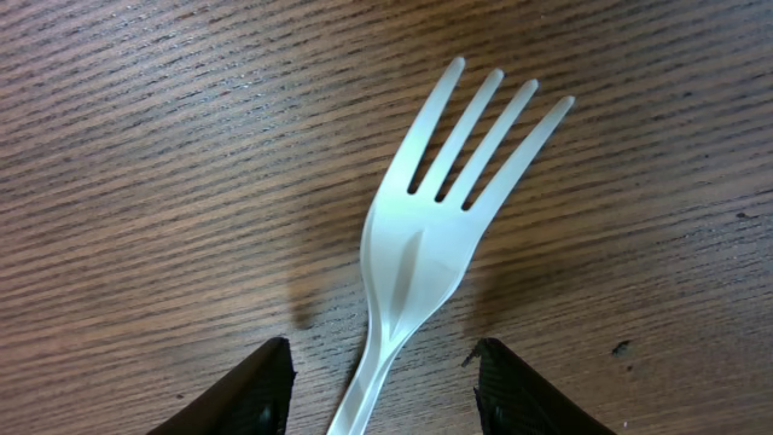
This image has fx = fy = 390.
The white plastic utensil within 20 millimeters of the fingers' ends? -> No.
